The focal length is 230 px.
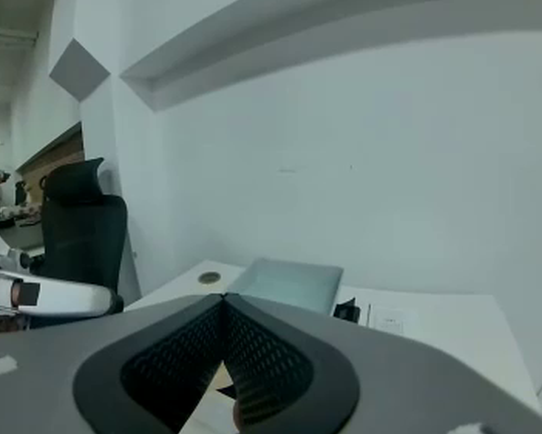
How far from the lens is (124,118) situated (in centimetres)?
73.7

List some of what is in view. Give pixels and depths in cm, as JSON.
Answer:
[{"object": "plain white wall", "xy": [428, 152], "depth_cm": 48.6}, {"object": "black office chair", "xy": [81, 220], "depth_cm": 71.5}]

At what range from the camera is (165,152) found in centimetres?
87.0

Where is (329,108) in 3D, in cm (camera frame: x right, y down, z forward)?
(15.7, -27.1, 55.8)

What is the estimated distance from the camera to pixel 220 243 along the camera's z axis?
0.85 meters

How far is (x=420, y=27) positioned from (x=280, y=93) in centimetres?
39.5

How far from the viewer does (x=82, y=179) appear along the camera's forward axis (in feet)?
2.16

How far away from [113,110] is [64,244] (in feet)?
1.93

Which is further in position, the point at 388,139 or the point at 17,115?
the point at 17,115

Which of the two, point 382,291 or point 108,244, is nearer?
point 382,291

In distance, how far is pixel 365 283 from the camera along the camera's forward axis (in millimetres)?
645

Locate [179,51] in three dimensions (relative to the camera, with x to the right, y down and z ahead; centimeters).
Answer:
(-28.9, -54.9, 61.6)

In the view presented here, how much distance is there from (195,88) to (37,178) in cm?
336.2

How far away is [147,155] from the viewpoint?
33.26 inches

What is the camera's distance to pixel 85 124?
835mm

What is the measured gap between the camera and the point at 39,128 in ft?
4.93

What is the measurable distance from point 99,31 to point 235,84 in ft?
2.01

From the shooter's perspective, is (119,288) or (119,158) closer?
(119,158)
